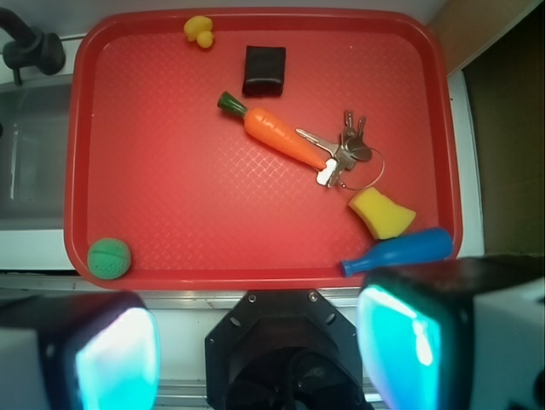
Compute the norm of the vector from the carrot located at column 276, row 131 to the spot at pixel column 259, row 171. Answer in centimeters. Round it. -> 5
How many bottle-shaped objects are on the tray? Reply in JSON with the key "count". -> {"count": 1}
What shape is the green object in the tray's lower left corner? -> It is round, like a ball.
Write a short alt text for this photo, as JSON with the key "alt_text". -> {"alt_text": "Overhead view of a red tray holding a toy carrot, a bunch of keys, a blue bottle, a green ball and a few other small items, with gripper fingers in the foreground."}
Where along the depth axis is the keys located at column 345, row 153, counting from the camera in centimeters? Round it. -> 31
